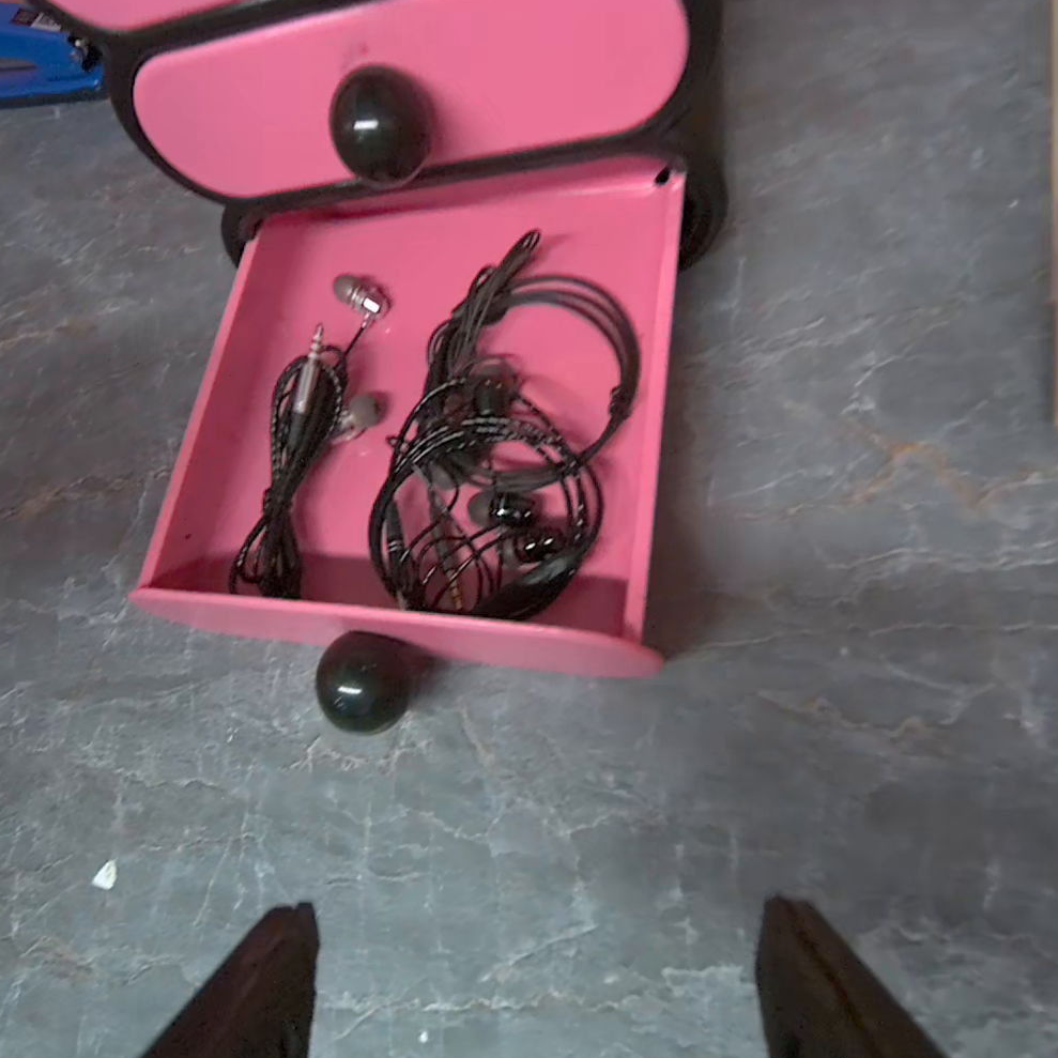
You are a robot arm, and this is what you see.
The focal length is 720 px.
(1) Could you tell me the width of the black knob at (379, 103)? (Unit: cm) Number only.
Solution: 2.9
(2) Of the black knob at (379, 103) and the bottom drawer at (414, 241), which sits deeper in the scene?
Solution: bottom drawer
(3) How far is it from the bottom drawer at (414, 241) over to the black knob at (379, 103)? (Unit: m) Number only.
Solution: 0.102
